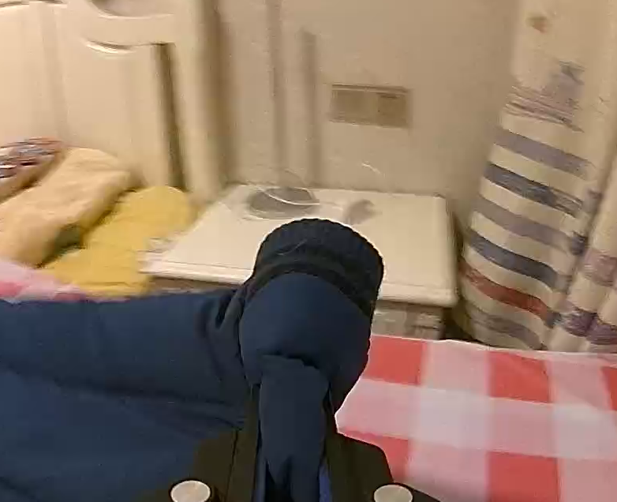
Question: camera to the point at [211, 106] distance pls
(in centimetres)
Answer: ~114.8 cm

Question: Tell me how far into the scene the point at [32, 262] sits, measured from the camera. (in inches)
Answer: ~36.6 in

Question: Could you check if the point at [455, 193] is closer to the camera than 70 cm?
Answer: No

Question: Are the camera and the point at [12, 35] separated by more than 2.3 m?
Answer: No

